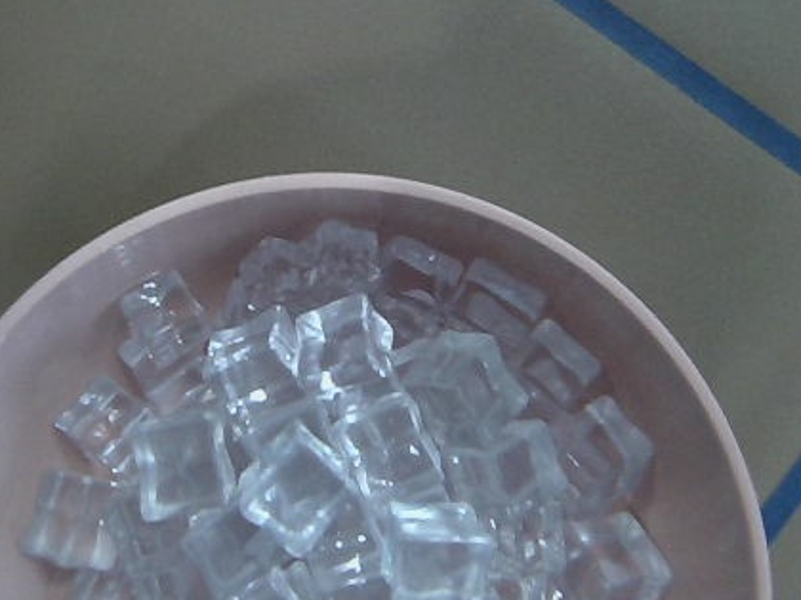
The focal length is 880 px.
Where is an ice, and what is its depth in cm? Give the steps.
Pixel: (63, 534)
Opposite edges: (62, 566), (88, 476)
Size in the image = √((88 - 62)² + (566 - 476)²) = 94 px
Physical size ≈ 2.6 cm
Distance = focal length × physical size / size in the image = 880 × 2.6 / 94 = 24.3 cm
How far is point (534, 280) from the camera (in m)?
0.21
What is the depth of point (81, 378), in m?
0.24
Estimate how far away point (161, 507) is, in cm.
22.7
